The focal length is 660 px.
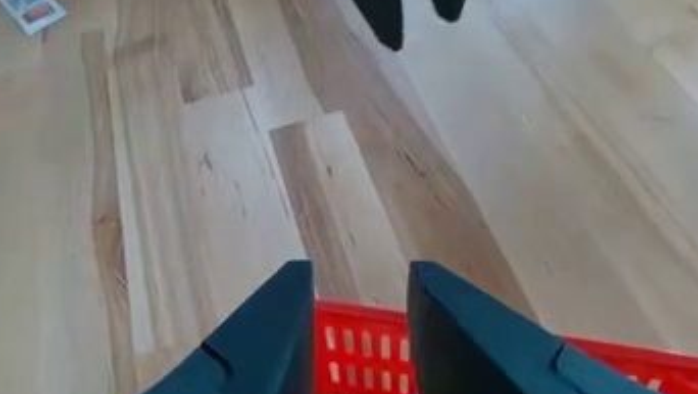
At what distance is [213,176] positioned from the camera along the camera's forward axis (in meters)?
0.36

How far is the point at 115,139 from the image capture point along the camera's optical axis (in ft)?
1.25

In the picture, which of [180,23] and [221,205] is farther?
[180,23]

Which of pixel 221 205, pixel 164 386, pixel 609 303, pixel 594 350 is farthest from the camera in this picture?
pixel 221 205

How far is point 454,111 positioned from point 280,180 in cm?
10.5

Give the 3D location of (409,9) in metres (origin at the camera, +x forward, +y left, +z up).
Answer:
(0.430, -0.039, 0.123)

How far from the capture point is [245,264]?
0.32 metres

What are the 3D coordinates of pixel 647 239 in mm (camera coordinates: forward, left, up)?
(315, -138, -20)

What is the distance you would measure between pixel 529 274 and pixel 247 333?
0.821ft

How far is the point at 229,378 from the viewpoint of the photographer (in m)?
0.07

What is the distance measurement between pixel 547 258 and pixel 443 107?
107mm

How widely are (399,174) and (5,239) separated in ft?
0.70

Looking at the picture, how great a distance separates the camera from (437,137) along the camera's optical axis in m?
0.36

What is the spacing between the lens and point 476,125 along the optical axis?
364mm

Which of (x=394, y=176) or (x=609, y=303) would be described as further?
(x=394, y=176)

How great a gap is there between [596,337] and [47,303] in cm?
25.5

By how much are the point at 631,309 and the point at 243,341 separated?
10.23 inches

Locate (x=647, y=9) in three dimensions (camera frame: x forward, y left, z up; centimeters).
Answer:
(40.9, -18.2, 11.5)

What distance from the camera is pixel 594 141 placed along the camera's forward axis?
351 millimetres

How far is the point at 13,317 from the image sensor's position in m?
0.32

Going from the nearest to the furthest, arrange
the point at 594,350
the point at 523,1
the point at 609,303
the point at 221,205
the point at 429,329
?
1. the point at 429,329
2. the point at 594,350
3. the point at 609,303
4. the point at 221,205
5. the point at 523,1

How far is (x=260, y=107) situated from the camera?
38.7cm

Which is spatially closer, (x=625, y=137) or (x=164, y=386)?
(x=164, y=386)
